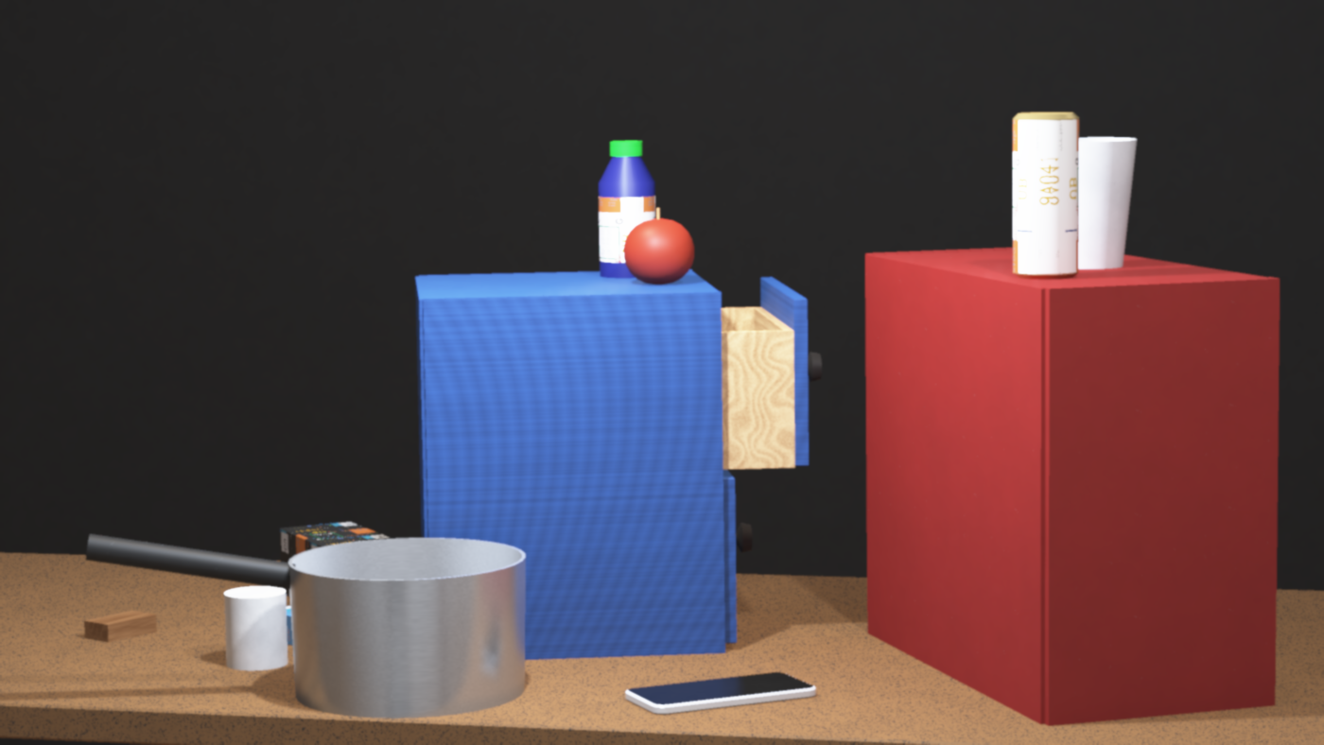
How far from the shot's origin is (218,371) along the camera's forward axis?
5349 millimetres

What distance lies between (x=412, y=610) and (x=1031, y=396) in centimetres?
52.9

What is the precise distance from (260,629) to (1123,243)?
0.82 meters

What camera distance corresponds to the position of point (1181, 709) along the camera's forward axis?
2.40m

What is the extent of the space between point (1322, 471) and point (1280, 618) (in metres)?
2.49

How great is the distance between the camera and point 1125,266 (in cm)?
253.1

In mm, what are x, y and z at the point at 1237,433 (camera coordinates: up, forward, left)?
(-49, 2389, -463)

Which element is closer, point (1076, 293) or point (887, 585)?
point (1076, 293)

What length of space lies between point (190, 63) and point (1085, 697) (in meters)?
3.25

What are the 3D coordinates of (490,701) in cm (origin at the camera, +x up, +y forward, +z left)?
(-27.3, 245.6, 14.2)

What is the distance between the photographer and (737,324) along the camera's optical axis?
112.43 inches

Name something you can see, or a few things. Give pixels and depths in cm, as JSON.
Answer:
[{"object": "block", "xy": [120, 626], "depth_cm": 275.2}, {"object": "bottle", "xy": [622, 204], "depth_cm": 277.4}]

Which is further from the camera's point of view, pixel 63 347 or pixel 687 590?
pixel 63 347

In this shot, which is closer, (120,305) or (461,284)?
(461,284)

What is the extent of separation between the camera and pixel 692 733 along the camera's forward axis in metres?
2.37

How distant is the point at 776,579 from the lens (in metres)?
3.01

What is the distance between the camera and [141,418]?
5372mm

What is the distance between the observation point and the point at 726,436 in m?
2.65
